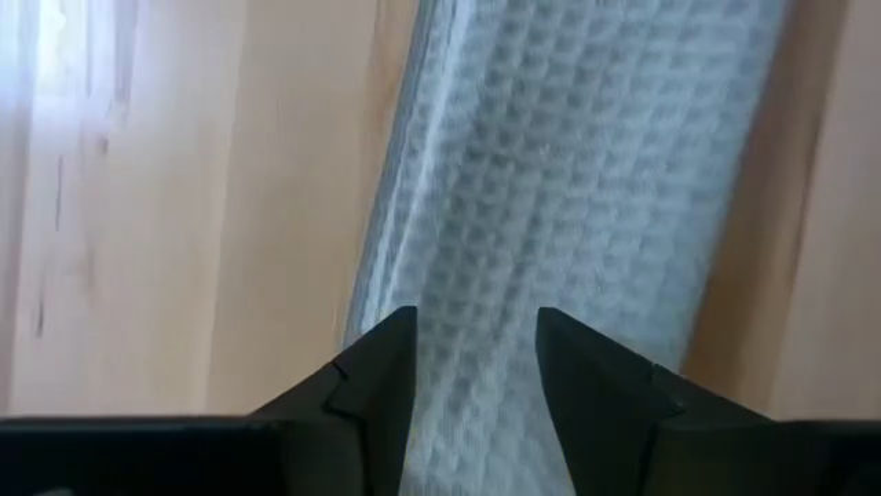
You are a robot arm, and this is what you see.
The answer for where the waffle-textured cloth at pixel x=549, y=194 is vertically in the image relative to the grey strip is up.
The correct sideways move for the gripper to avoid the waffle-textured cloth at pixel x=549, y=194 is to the left.
